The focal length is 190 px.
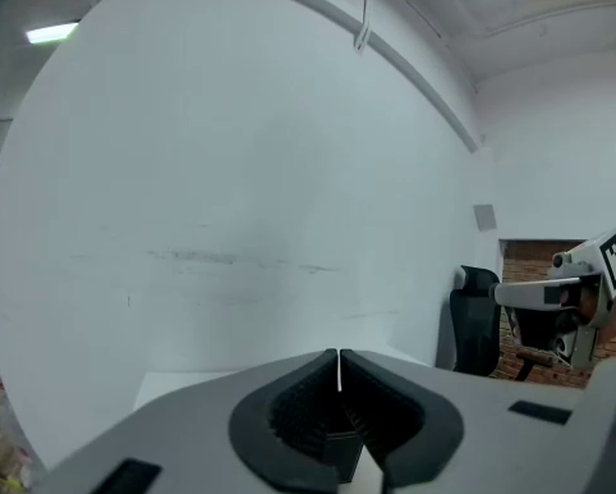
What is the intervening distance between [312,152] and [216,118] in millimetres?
270

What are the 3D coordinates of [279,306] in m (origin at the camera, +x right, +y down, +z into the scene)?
(-0.077, 0.155, 0.493)

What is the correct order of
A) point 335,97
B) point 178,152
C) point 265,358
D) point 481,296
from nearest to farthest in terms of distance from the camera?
point 178,152
point 265,358
point 335,97
point 481,296

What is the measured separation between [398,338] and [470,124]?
1.658 m

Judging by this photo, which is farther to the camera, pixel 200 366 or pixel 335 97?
pixel 335 97

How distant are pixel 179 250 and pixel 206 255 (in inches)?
2.37

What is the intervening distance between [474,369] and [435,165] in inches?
45.57

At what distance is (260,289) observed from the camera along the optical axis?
472 mm

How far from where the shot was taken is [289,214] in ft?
1.663

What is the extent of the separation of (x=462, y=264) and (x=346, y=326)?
0.956 m

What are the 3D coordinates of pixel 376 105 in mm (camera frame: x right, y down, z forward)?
(257, -576, 652)

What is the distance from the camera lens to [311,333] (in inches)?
20.87

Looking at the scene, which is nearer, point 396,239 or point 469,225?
point 396,239

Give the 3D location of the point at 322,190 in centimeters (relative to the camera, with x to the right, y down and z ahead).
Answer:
(4.0, -16.6, 54.9)

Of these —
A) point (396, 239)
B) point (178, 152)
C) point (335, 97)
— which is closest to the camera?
point (178, 152)

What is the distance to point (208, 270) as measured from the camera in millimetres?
422

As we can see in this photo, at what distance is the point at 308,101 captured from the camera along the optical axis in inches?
20.58

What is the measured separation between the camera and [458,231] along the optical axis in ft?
3.155

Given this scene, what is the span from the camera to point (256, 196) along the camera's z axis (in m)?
0.468

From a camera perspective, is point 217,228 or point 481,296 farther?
point 481,296

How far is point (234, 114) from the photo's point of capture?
1.425 feet

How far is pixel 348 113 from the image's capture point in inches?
23.18

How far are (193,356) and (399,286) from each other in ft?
2.348
